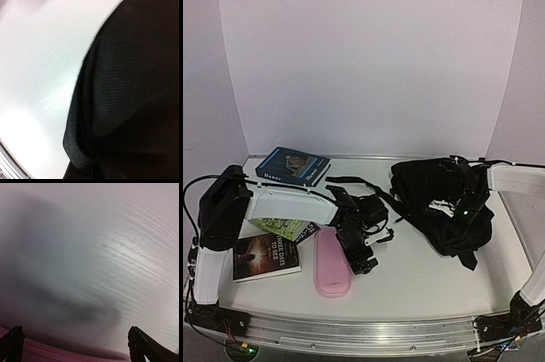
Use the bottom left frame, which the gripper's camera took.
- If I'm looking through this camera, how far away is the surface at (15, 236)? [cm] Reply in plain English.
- In camera coordinates, the surface at (15, 236) has a depth of 8.8 cm.
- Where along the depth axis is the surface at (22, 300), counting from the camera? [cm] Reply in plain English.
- In this image, the depth of the surface at (22, 300) is roughly 10.3 cm.
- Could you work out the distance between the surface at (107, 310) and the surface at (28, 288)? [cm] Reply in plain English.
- The distance separating the surface at (107, 310) and the surface at (28, 288) is roughly 7.1 cm.
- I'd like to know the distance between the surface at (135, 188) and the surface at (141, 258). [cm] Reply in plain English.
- Between the surface at (135, 188) and the surface at (141, 258), the distance is 5.8 cm.
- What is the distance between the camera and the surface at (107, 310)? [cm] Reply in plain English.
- The photo places the surface at (107, 310) at a depth of 11.0 cm.
